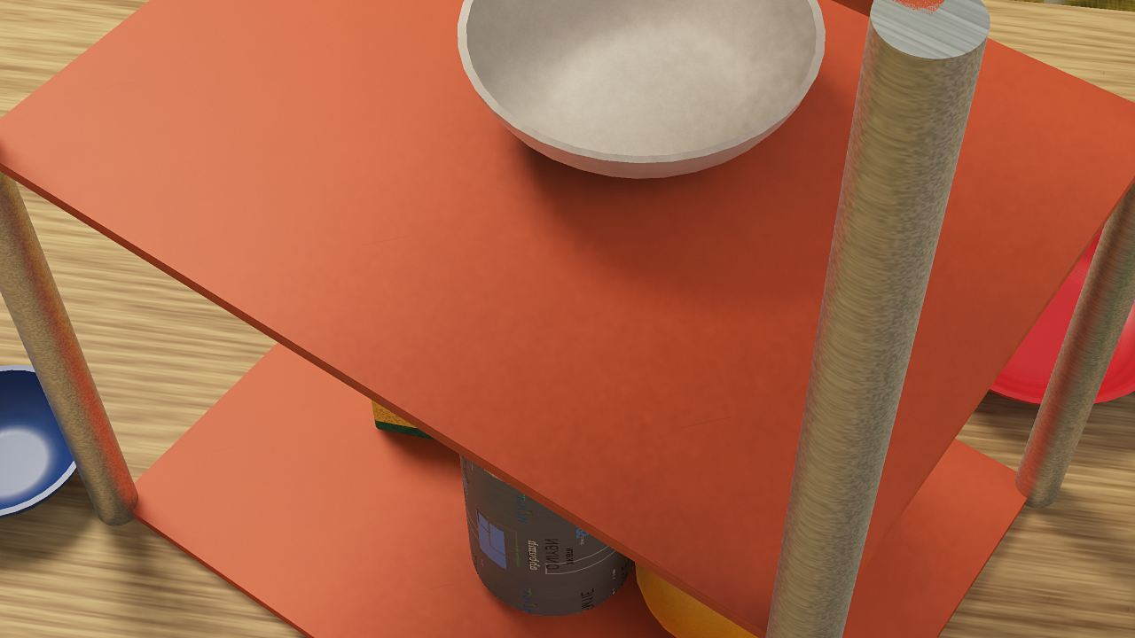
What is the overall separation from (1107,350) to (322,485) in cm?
34.7

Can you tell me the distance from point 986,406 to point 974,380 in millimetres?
295

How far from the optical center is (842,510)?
400mm

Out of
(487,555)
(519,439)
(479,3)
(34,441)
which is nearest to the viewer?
(519,439)

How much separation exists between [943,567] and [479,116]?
30.7cm

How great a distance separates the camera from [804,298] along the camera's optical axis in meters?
0.555

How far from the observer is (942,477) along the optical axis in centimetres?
78.9

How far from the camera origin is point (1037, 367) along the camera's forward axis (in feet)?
2.715

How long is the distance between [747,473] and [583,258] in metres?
0.096

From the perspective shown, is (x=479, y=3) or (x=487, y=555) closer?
(x=479, y=3)

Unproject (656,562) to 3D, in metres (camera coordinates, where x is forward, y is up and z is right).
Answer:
(0.497, -0.070, 0.026)

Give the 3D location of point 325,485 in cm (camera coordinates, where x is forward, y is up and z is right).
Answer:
(79.0, -7.6, -11.0)

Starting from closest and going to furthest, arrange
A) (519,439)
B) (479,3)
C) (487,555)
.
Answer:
(519,439) < (479,3) < (487,555)

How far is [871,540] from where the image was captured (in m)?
0.500

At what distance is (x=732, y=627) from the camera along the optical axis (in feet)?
2.265

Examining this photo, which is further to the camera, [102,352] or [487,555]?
[102,352]

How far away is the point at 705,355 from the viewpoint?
0.541 meters

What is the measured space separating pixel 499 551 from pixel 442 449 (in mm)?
100

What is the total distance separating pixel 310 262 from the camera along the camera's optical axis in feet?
1.858

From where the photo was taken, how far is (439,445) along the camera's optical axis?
803 millimetres

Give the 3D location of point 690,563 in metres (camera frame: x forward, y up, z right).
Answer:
(0.496, -0.070, 0.035)

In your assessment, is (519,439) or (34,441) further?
(34,441)

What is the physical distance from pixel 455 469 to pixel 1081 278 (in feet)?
1.066
